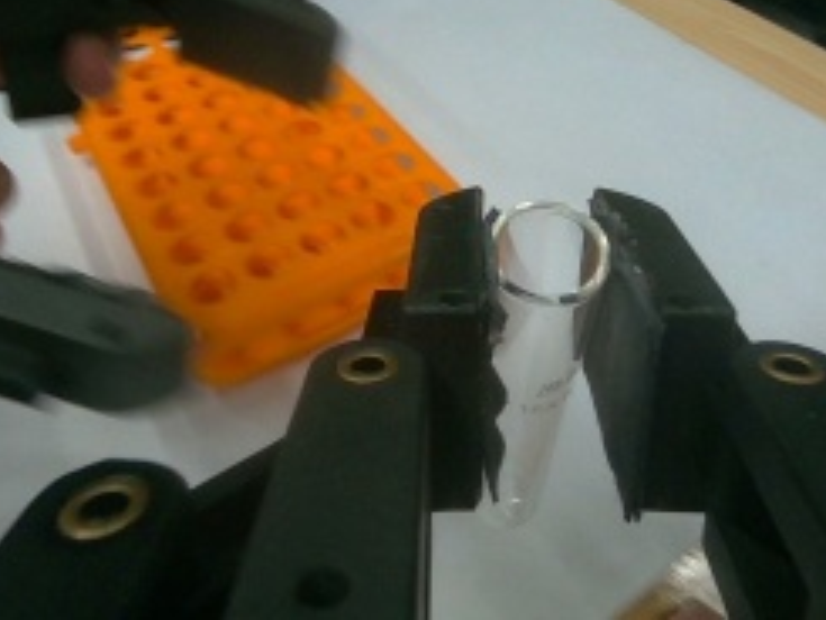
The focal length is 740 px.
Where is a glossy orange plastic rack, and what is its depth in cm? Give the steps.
Location: (268, 190)
Edges: (135, 241), (381, 107)
Size in pixels = √((381 − 135)² + (241 − 107)²) = 280 px
Physical size ≈ 12.2 cm
Distance from the camera = focal length × physical size / size in pixels = 740 × 12.2 / 280 = 32.2 cm
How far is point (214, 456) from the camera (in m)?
0.272
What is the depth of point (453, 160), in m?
0.393
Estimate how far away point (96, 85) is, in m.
0.166
